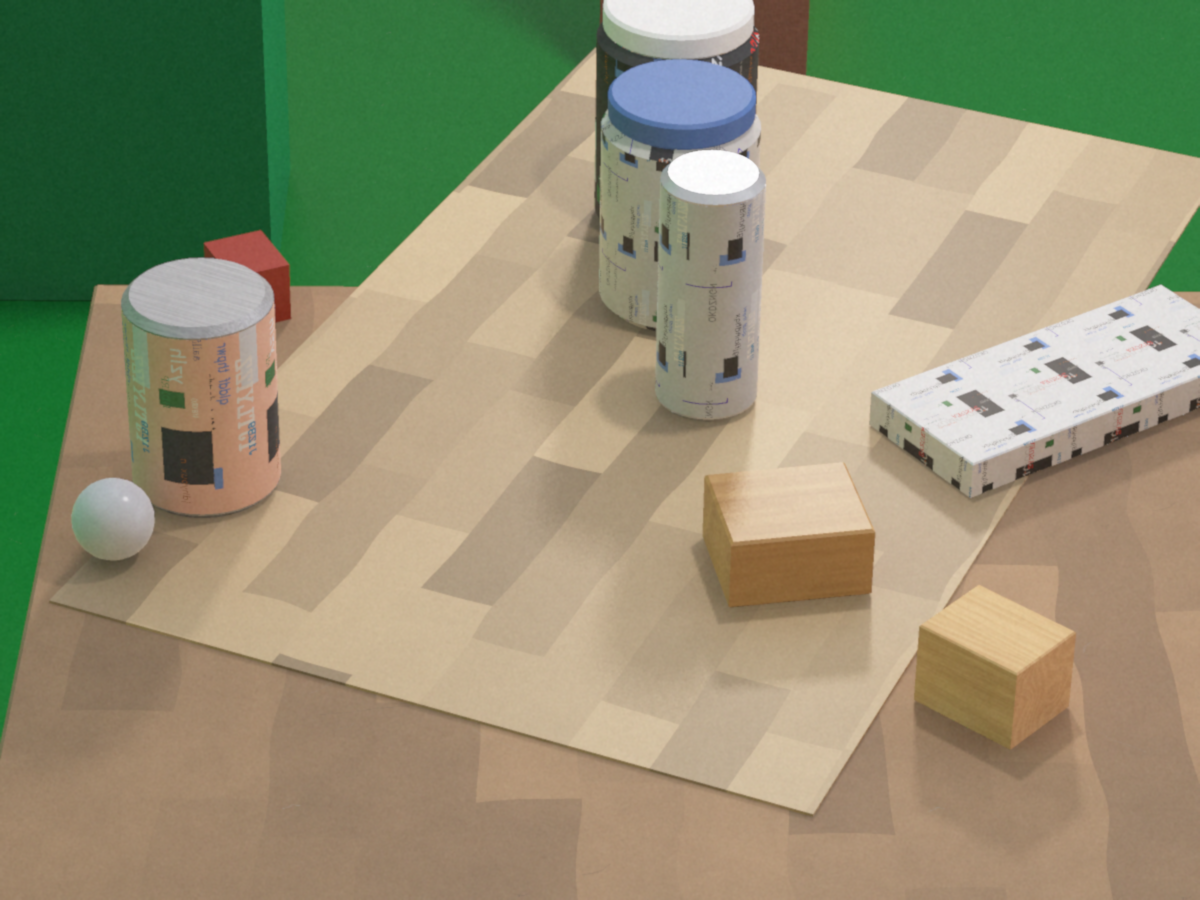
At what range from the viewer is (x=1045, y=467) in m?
1.885

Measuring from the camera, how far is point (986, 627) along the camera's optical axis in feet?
5.570

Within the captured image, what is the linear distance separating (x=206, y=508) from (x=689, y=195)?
0.934 ft

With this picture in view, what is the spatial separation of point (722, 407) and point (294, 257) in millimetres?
1822

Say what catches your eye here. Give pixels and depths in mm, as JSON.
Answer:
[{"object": "can", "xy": [202, 386], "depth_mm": 1793}]

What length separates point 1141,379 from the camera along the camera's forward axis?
1.920 meters

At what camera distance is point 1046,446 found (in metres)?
1.877

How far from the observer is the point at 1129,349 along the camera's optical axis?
1.945 metres

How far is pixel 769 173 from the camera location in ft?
7.035

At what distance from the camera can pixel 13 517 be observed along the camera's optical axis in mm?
3296

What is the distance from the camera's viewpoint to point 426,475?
1.874 metres

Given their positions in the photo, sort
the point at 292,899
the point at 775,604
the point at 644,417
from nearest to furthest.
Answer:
1. the point at 292,899
2. the point at 775,604
3. the point at 644,417

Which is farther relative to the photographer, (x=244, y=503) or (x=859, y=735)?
(x=244, y=503)

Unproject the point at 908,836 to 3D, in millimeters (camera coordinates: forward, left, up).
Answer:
(1639, -136, -170)

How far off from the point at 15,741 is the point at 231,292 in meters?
0.255

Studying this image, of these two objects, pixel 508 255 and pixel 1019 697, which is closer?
pixel 1019 697

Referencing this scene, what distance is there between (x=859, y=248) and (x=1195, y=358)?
8.78 inches

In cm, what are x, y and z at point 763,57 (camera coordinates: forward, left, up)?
(399.6, -17.5, 42.1)
